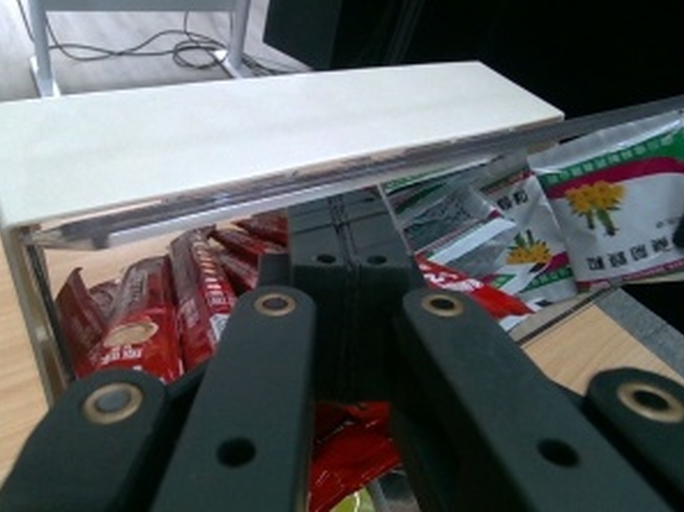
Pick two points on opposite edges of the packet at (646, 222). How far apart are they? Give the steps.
Real span ≈ 6.9 cm
Edge pixels: (618, 128), (662, 274)
Apparent span = √((662 − 618)² + (274 − 128)²) = 152 px
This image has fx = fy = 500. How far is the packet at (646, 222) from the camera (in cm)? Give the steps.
Distance = focal length × real span ÷ apparent span = 500 × 6.9 ÷ 152 = 22.7 cm
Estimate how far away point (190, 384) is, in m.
0.072
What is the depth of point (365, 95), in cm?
23.2
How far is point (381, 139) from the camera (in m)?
0.205
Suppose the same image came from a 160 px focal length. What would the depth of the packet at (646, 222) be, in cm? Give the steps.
Distance = focal length × real span ÷ apparent span = 160 × 6.9 ÷ 152 = 7.3 cm
